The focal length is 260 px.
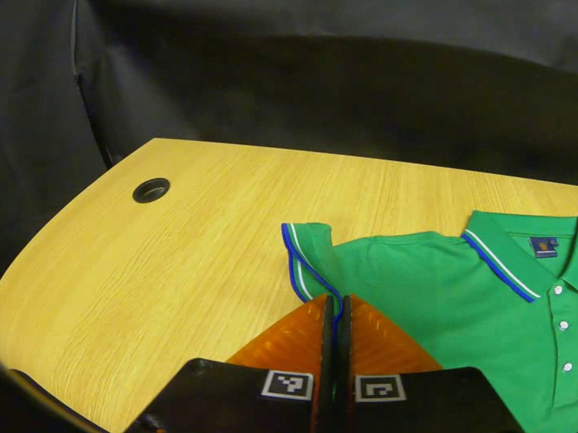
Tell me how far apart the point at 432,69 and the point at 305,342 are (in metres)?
0.362

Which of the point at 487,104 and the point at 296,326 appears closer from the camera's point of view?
the point at 296,326

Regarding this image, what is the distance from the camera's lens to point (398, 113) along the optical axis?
311mm

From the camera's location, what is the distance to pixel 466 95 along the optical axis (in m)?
0.251

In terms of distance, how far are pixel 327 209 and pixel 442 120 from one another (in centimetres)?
22.3

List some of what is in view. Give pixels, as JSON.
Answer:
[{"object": "green polo shirt", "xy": [475, 300]}, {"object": "wooden table", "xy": [151, 277]}]

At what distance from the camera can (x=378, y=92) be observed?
0.983ft

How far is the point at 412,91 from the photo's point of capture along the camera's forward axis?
0.919 feet

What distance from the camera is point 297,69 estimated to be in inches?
12.52

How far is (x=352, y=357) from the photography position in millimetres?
74

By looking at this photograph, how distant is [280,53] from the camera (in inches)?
12.16

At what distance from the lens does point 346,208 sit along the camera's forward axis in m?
0.267

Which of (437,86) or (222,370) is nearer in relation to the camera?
(222,370)

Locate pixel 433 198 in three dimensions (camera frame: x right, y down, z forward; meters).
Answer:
(0.158, -0.020, 0.254)

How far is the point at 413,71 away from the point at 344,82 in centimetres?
9.8

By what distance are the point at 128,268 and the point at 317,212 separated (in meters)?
0.225

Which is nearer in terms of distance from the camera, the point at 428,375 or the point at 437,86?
the point at 428,375

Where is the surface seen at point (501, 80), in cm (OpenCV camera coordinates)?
(27.3, -20.4, 21.1)
